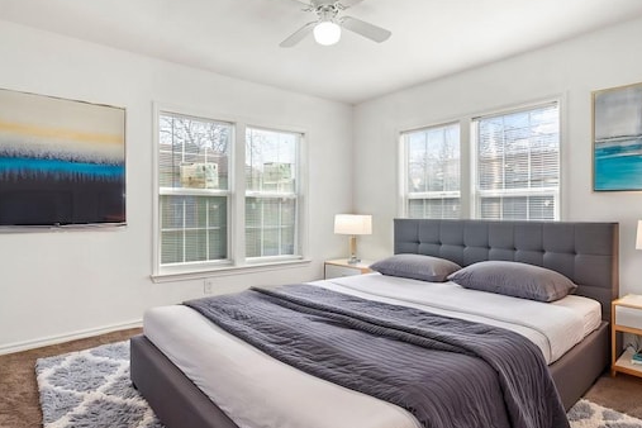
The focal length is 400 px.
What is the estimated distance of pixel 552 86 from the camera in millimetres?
3496

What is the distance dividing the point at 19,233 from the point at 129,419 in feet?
6.25

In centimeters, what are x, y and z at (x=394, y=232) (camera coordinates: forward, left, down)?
(459, -83, 21)

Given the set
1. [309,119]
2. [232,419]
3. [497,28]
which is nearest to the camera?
[232,419]

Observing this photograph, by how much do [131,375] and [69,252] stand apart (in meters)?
1.40

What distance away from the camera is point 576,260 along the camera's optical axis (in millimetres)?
3181

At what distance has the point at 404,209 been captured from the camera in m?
4.78

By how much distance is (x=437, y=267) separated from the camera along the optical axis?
3531mm

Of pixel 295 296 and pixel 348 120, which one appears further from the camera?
pixel 348 120

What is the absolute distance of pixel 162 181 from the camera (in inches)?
152

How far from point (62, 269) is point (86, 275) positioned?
7.7 inches

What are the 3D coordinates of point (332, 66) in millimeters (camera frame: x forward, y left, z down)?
(3948, -107, -1473)

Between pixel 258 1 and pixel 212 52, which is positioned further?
pixel 212 52

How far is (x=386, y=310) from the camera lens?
8.15 ft

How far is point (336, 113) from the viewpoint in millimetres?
5237

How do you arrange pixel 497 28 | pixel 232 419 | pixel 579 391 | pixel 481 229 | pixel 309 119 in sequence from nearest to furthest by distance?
pixel 232 419
pixel 579 391
pixel 497 28
pixel 481 229
pixel 309 119

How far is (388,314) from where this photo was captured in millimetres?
2390

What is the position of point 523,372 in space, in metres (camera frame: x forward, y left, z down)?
(1.84, -0.91, 0.72)

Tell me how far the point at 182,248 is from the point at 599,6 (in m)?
4.01

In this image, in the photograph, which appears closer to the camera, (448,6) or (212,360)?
(212,360)

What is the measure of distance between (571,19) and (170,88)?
3.44m

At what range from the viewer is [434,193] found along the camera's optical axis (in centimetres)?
446

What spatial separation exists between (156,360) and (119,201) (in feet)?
6.18
